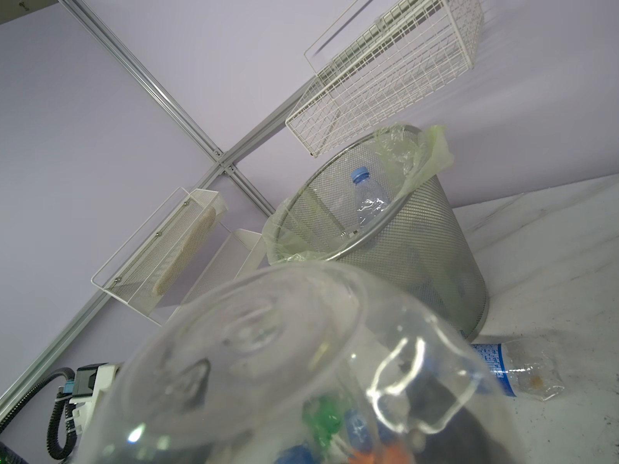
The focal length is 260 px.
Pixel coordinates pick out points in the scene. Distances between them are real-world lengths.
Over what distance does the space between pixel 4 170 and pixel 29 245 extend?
0.159 meters

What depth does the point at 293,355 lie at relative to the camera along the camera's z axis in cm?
17.2

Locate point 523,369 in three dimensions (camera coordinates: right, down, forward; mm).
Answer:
(275, 165, 346)

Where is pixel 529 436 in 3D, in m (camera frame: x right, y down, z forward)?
(0.254, 0.222, 0.315)

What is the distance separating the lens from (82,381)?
32.1 centimetres

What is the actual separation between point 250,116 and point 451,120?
0.481 m

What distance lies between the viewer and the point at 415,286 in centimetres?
33.8

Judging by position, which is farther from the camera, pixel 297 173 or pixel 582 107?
pixel 297 173

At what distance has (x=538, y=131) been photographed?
0.453 m

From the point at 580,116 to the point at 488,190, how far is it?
0.590ft

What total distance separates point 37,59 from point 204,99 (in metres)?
0.377

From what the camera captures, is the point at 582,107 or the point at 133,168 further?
the point at 133,168

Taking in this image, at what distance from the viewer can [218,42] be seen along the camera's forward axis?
22.42 inches

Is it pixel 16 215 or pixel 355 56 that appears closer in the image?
pixel 355 56

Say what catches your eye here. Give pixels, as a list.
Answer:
- clear bottle (278, 361)

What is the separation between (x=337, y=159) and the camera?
19.21 inches

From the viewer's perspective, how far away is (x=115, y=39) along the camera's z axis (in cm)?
68.2

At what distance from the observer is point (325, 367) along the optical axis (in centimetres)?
17.0
